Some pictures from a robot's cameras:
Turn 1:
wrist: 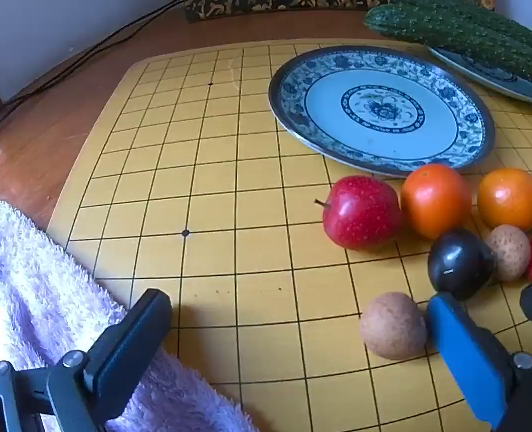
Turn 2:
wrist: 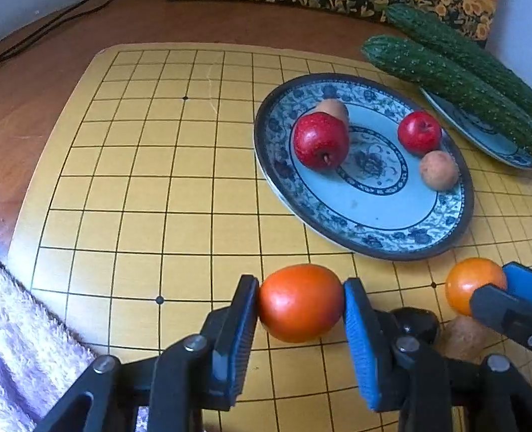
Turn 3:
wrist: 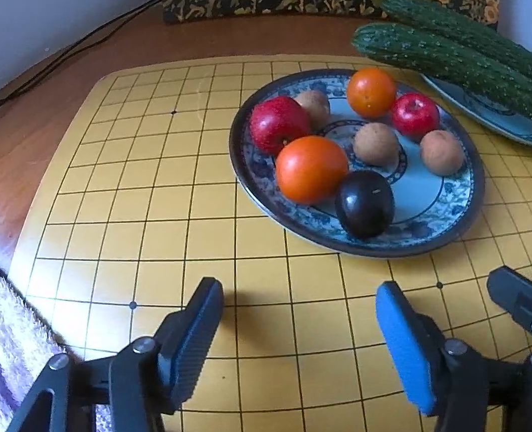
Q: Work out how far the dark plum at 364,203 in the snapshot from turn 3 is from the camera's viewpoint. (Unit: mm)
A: roughly 116 mm
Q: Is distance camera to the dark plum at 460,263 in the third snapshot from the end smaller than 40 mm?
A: nope
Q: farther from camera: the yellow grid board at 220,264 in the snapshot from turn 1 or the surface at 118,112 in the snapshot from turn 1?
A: the surface at 118,112 in the snapshot from turn 1
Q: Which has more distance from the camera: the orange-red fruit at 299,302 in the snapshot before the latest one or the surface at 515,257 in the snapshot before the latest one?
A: the surface at 515,257 in the snapshot before the latest one
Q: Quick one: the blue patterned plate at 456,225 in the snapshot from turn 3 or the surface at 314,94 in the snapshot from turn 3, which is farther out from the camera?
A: the surface at 314,94 in the snapshot from turn 3
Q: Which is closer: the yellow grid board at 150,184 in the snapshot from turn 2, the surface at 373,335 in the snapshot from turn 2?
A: the surface at 373,335 in the snapshot from turn 2
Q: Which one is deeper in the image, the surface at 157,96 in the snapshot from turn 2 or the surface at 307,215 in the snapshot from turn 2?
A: the surface at 157,96 in the snapshot from turn 2
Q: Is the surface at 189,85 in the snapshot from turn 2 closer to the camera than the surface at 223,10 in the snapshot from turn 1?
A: yep
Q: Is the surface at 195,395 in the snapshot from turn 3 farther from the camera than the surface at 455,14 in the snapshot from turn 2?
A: nope
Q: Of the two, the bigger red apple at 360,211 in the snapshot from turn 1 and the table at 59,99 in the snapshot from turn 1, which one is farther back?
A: the table
